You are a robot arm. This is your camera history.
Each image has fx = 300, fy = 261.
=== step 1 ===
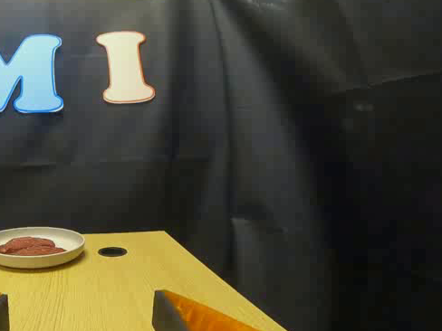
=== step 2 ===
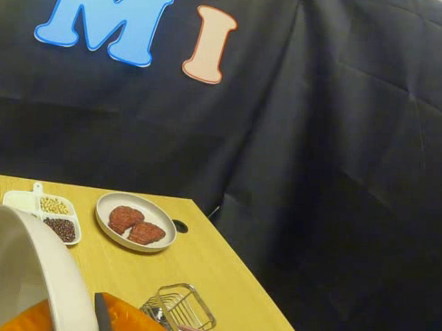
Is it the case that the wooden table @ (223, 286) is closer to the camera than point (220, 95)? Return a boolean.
True
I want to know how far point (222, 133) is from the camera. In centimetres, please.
115.0 centimeters.
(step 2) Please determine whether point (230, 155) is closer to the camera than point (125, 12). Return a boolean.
False
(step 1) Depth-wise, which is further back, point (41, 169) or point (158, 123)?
Point (158, 123).
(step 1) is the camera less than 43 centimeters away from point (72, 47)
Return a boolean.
False
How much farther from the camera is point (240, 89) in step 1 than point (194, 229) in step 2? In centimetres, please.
22.9 centimeters.
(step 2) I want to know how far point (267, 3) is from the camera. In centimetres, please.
107.6 centimeters.
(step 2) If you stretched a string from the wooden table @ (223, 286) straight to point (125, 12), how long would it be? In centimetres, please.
81.1 centimeters.
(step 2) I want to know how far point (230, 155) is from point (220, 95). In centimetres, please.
28.1 centimeters.
